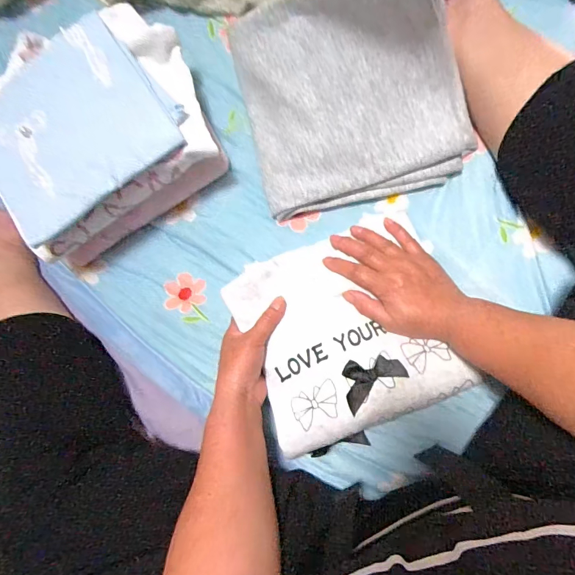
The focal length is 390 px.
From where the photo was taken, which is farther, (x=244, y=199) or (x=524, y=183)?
(x=244, y=199)

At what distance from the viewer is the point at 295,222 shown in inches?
19.48

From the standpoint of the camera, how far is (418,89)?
0.444 meters

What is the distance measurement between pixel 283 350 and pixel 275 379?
3.3 centimetres

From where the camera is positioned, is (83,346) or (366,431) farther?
(83,346)

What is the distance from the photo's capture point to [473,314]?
0.365m

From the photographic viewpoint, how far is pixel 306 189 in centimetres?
46.2

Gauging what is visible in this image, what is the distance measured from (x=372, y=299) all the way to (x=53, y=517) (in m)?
0.478

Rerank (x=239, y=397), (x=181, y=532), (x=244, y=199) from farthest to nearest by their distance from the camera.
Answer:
(x=244, y=199), (x=239, y=397), (x=181, y=532)

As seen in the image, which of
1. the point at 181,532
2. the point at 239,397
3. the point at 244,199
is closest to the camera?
the point at 181,532

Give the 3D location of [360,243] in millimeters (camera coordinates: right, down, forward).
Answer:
(85, -50, 448)

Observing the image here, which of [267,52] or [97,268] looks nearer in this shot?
[267,52]

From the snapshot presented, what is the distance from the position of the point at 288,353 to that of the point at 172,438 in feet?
0.608

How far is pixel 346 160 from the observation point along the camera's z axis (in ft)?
1.470

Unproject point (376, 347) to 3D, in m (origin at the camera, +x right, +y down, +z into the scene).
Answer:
(0.100, 0.068, 0.421)

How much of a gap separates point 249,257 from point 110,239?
17.4 centimetres

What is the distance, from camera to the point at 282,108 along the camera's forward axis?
460 millimetres

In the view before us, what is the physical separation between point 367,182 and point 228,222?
7.14 inches

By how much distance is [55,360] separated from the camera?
0.513 metres

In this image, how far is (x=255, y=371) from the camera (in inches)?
16.27

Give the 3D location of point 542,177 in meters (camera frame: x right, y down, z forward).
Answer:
(0.275, -0.117, 0.410)

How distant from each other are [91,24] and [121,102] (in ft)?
0.302

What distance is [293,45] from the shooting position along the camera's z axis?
17.55 inches
